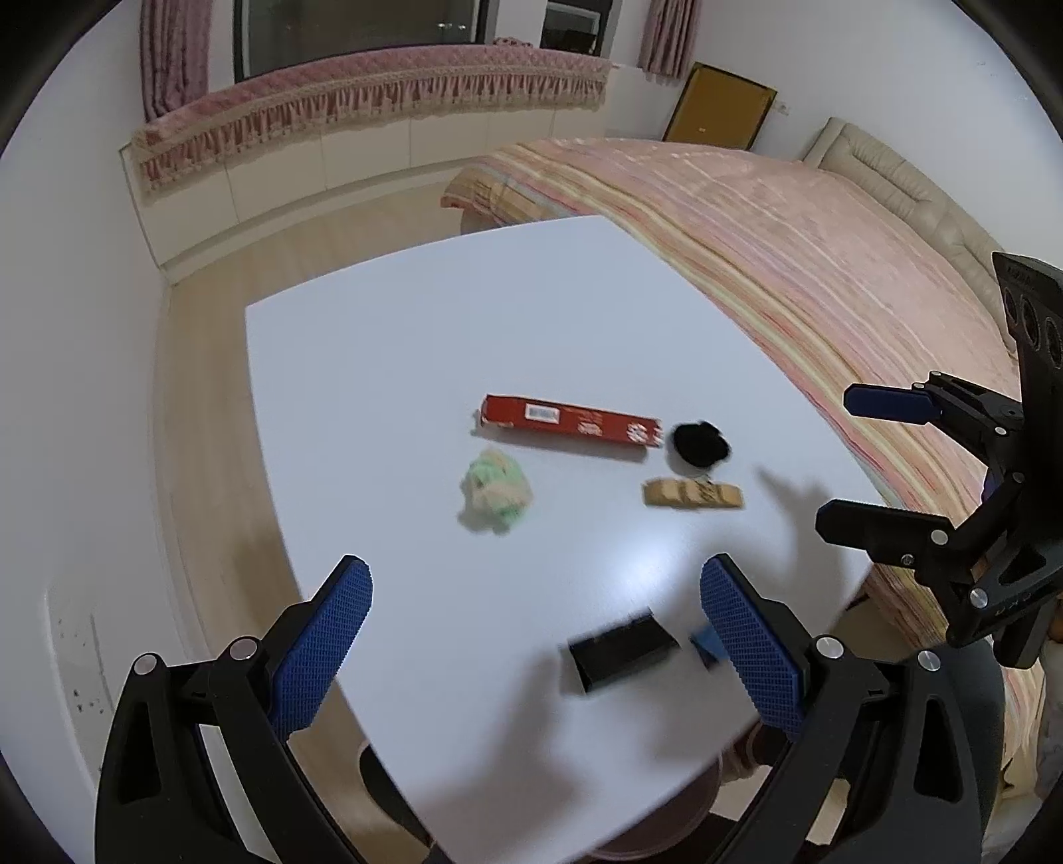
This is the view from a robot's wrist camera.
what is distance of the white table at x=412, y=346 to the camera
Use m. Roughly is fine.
The white table at x=412, y=346 sits about 0.24 m away.

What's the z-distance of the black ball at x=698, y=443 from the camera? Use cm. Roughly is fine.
21 cm.

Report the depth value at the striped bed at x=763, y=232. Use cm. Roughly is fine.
Its depth is about 62 cm.

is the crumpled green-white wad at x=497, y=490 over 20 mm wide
Yes

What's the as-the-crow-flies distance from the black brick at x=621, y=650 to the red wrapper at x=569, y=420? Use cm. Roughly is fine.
Best guess: 11 cm.

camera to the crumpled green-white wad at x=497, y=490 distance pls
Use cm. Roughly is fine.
The crumpled green-white wad at x=497, y=490 sits about 18 cm away.

